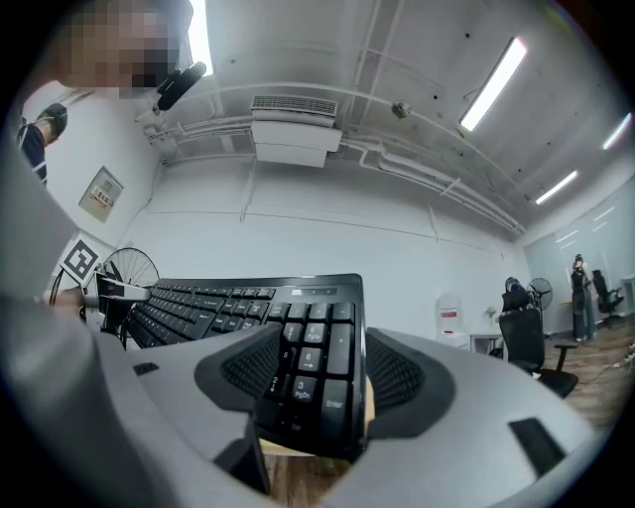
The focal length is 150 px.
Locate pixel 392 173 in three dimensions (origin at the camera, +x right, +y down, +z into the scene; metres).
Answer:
(0.903, -0.988, 1.592)

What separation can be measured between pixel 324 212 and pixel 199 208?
1512mm

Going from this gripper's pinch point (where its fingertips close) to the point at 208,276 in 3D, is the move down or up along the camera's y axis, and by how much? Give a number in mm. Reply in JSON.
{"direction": "down", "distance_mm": 163}

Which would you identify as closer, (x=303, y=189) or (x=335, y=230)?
(x=335, y=230)

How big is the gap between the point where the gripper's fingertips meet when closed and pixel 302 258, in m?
1.351

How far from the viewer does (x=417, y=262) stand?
1.606 meters

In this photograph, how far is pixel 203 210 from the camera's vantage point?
1489 millimetres

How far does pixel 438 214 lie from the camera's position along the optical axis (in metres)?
1.973

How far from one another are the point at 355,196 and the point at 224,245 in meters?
1.639

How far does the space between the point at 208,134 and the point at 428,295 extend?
10.966 feet

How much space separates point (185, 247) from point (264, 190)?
112.3cm

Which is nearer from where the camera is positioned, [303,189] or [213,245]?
[213,245]

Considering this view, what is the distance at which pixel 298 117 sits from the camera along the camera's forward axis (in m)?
1.195

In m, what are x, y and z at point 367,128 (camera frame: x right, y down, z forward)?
(0.602, -1.536, 1.469)

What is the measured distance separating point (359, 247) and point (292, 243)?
0.711 m

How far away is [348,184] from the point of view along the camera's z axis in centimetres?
190.4

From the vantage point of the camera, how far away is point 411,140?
5.765ft

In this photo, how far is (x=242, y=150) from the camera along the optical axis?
175.2cm

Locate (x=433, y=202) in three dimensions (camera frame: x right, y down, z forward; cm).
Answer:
(189.3, -84.6, 205.3)

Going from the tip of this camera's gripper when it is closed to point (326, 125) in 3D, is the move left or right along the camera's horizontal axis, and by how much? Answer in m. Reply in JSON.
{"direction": "right", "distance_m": 0.096}

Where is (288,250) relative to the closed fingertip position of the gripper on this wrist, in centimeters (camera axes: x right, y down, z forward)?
(-29.0, -8.8, 135.2)

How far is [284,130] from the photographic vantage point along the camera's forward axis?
127.4cm

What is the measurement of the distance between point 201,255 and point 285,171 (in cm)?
147.2

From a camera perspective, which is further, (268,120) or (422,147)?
(422,147)

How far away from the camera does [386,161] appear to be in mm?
1513
